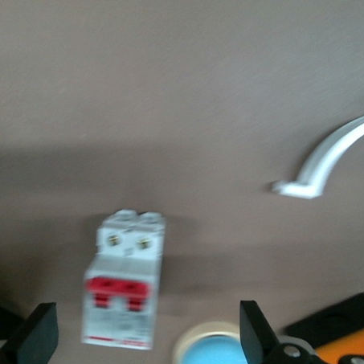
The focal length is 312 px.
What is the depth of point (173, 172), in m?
0.216
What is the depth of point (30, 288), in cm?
23.8
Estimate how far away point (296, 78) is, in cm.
20.0
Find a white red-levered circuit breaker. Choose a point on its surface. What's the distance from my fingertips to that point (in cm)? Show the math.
Where the fingertips would meet: pixel (148, 307), depth ≈ 16.4 cm
White red-levered circuit breaker: pixel (122, 279), depth ≈ 16.1 cm
Ahead = object depth - fingertip depth = 16.1 - 16.4 = -0.3 cm
Right of the fingertips ≈ -1.3 cm
Down from the fingertips ≈ -1.5 cm
Straight-line distance = sqrt(ahead^2 + right^2 + down^2) = sqrt((-0.3)^2 + (-1.3)^2 + (-1.5)^2) = 2.0 cm
